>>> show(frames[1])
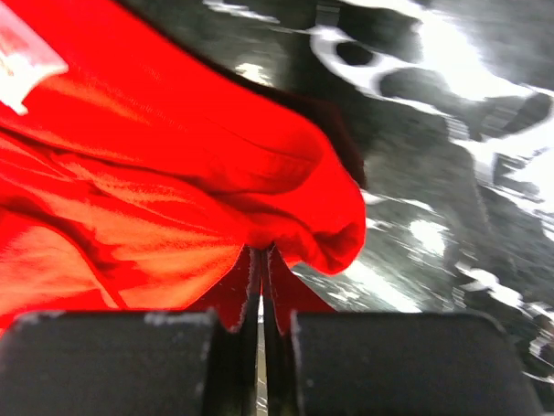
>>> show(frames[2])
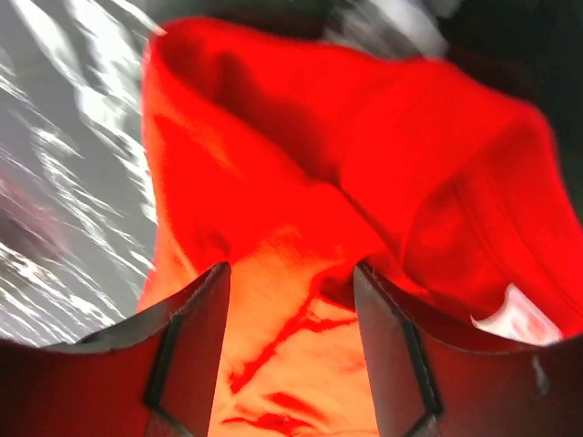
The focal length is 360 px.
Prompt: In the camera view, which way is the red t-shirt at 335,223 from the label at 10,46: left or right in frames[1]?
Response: right

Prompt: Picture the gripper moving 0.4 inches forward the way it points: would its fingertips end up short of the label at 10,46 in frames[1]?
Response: yes

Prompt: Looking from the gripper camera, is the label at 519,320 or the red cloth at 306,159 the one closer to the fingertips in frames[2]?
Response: red cloth

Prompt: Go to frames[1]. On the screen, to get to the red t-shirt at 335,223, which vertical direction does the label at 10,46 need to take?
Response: down

